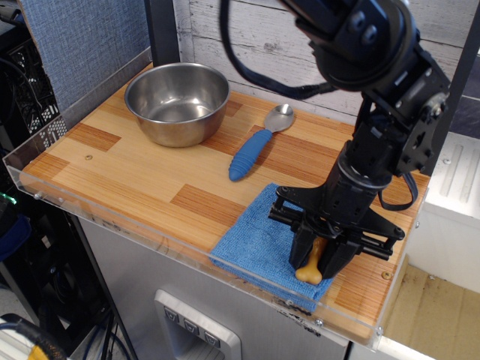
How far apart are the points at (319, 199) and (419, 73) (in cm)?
13.7
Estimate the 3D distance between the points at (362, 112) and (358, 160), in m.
0.033
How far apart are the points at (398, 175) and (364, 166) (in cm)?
2.4
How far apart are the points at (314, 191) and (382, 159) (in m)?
0.076
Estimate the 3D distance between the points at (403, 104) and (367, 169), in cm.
6.5
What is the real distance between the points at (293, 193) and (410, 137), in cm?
10.5
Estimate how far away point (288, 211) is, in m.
0.366
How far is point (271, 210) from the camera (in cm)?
36.4
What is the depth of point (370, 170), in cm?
31.0
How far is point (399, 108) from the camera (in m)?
0.258
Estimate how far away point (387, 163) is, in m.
0.307
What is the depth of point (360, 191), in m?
0.326
